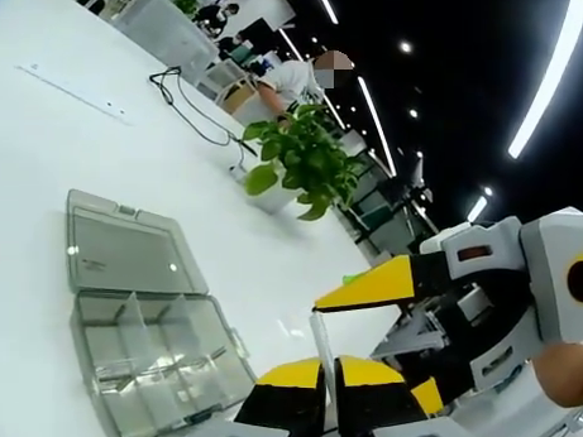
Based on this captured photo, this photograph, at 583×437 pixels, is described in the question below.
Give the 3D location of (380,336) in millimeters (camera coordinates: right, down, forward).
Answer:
(303, 414, 831)

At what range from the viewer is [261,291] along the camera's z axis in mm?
451

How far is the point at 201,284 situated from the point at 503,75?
3416 mm

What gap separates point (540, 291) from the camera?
0.097 meters

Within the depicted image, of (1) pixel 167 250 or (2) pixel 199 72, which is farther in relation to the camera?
(2) pixel 199 72

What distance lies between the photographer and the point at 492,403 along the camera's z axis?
134.2 cm

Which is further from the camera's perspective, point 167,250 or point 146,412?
point 167,250

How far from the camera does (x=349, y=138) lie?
17.735 feet

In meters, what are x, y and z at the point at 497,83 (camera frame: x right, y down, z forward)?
(2.319, -1.681, 2.132)

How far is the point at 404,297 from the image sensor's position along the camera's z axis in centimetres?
10.8

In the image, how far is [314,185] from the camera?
673mm

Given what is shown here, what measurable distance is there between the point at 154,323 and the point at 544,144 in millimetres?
3570

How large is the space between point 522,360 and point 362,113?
586.8cm

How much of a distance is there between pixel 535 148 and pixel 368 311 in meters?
3.093

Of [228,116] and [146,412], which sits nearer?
[146,412]

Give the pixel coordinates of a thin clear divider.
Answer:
(320, 340)

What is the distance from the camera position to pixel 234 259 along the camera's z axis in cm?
45.3

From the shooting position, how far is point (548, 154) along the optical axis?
1.931 metres
